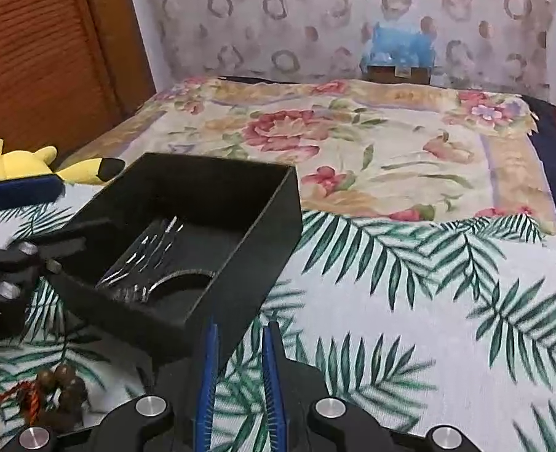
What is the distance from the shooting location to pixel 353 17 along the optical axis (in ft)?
5.607

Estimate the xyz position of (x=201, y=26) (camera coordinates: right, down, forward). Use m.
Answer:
(-0.418, -1.169, 1.957)

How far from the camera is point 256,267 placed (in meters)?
0.207

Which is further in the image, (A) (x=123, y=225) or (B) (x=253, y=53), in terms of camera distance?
(B) (x=253, y=53)

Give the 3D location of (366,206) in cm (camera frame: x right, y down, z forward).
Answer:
(17.6, -3.9, 73.6)

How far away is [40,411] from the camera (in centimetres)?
16.1

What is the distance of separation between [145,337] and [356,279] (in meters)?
0.130

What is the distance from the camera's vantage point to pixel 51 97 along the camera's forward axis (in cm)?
101.3

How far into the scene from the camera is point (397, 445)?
0.073 meters

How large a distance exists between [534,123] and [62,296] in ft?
4.149

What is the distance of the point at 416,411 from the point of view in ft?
0.528

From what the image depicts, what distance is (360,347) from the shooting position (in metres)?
0.195

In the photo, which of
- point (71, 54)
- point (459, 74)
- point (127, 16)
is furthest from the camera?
point (127, 16)

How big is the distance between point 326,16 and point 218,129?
1088mm

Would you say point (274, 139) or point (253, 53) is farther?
point (253, 53)

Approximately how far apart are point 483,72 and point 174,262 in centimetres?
193.4

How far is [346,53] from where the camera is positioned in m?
1.842

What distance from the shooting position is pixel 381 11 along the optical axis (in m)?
1.651

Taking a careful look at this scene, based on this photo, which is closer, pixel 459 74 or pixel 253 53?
pixel 459 74

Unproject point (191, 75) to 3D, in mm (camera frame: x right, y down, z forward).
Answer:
(-520, -944, 2190)

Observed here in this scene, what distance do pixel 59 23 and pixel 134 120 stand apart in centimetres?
44.8

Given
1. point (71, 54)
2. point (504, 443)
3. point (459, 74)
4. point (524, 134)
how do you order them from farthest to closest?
point (459, 74) → point (71, 54) → point (524, 134) → point (504, 443)

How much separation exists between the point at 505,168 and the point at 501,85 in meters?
1.146
